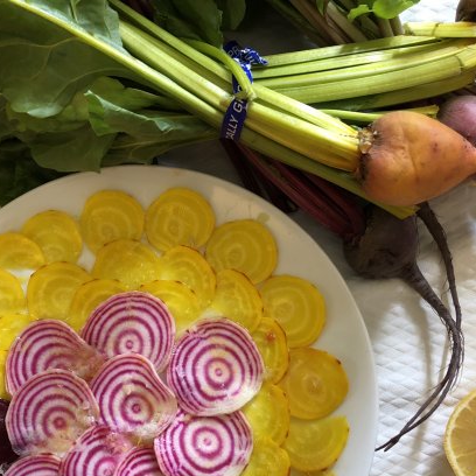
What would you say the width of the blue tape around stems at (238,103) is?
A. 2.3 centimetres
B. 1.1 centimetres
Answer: B. 1.1 centimetres
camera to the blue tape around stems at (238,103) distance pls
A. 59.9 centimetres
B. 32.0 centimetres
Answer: A. 59.9 centimetres
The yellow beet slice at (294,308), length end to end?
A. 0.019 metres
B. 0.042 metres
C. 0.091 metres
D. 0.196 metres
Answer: B. 0.042 metres
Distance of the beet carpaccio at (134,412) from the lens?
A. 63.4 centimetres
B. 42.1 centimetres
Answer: A. 63.4 centimetres
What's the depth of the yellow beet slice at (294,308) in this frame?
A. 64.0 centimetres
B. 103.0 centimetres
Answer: A. 64.0 centimetres
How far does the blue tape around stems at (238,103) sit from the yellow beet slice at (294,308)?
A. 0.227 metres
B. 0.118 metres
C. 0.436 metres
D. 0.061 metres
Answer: B. 0.118 metres
